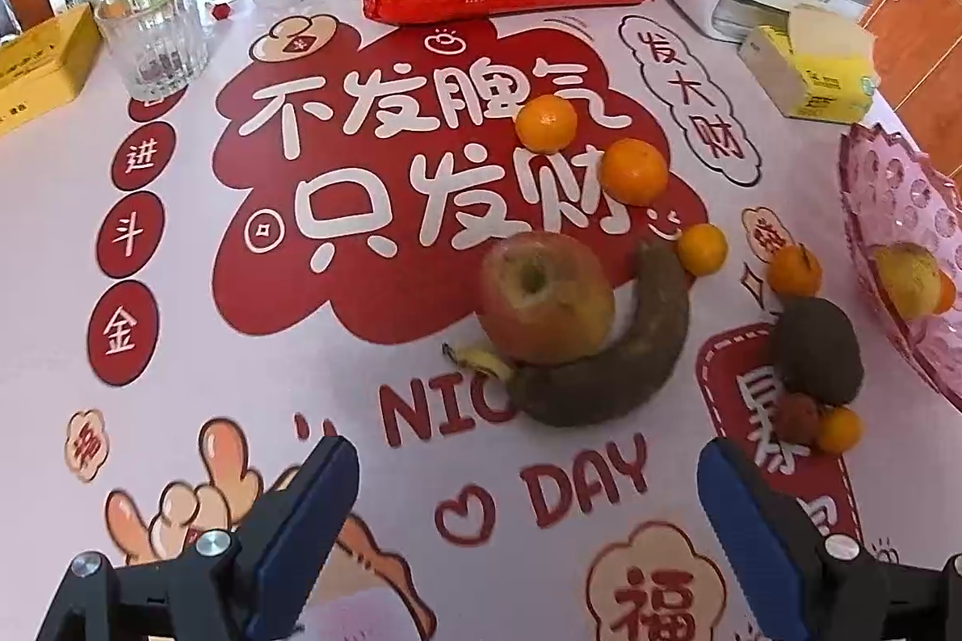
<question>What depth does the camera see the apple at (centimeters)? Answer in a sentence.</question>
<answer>Seen from the camera, the apple lies at a depth of 21.7 cm.</answer>
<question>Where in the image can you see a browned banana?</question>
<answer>column 631, row 354</answer>
